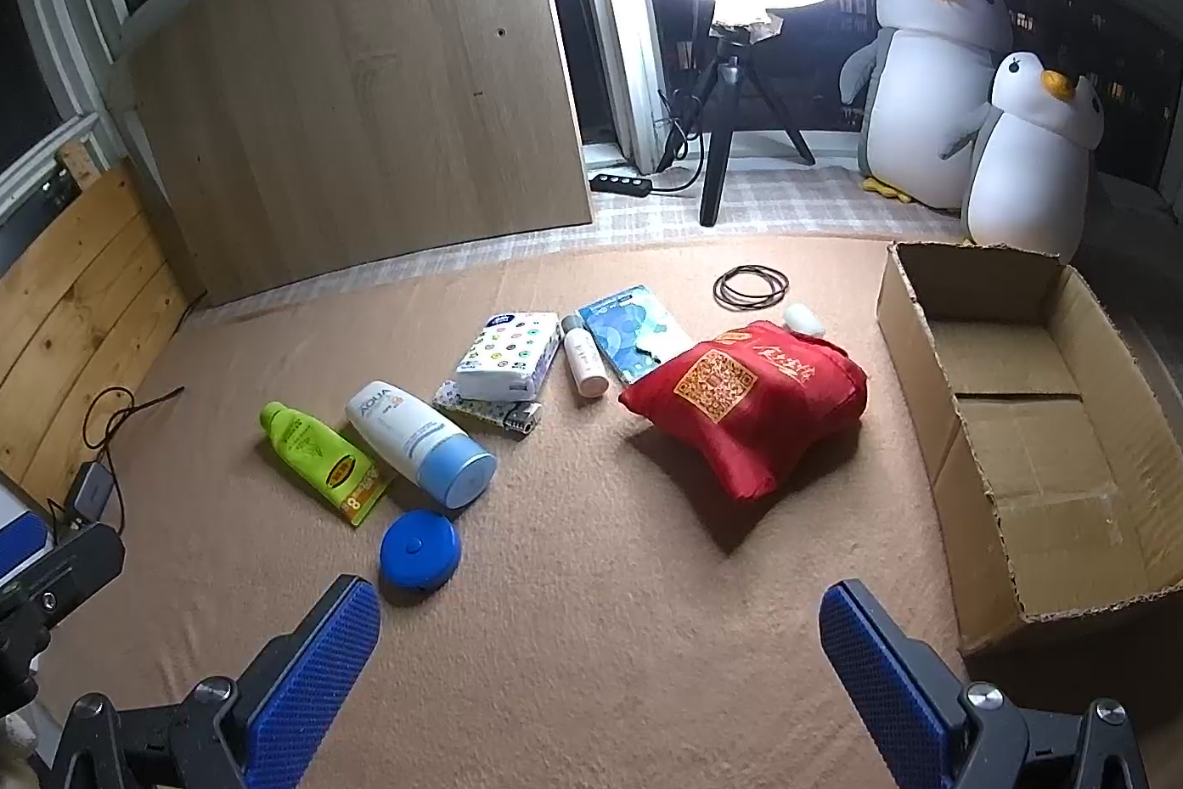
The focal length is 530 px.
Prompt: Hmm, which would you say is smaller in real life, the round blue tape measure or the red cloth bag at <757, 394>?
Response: the round blue tape measure

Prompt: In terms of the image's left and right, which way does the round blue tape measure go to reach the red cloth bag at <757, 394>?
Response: right

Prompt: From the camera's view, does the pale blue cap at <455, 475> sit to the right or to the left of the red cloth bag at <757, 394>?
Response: left

